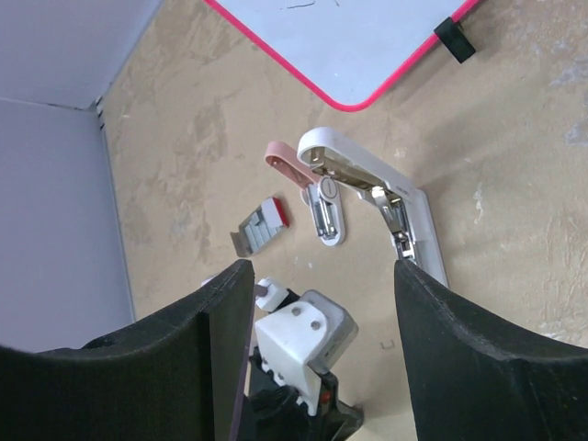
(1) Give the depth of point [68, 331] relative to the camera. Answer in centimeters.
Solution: 77.0 cm.
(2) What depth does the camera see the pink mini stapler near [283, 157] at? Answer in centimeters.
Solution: 34.2 cm.
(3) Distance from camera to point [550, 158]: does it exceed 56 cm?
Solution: No.
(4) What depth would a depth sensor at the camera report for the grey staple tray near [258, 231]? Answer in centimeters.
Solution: 46.3 cm.
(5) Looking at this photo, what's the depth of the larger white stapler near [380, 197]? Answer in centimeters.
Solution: 29.0 cm.
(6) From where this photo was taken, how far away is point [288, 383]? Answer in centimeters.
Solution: 27.3 cm.
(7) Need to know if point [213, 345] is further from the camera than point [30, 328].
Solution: No.
